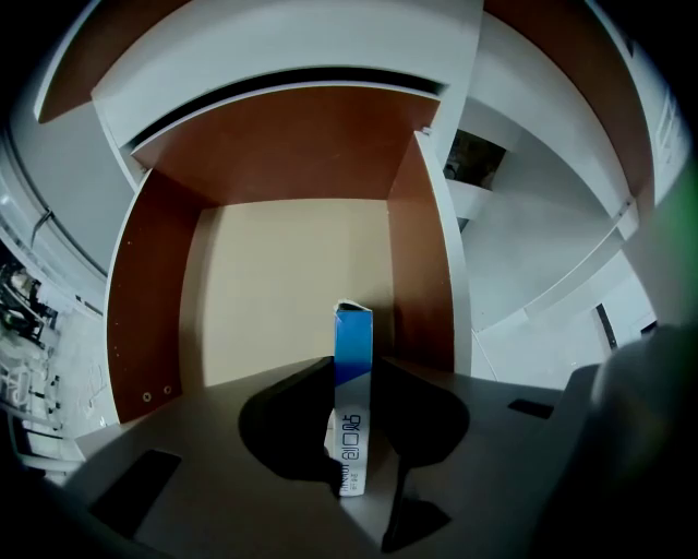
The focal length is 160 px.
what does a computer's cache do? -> it keeps frequently used data close by so it can be reached faster.
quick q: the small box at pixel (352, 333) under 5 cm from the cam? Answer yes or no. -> No
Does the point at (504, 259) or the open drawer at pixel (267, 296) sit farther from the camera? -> The point at (504, 259)
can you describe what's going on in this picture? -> a gripper with black fingers is holding a small blue and white box with chinese writing on it. below it is a drawer with reddish-brown sides and a beige bottom, set in white furniture. the wide-angle view also shows a cluttered area off to the left.
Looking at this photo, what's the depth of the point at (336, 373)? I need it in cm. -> About 8.9 cm
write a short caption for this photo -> gripper holding a small item over a drawer
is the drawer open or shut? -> open
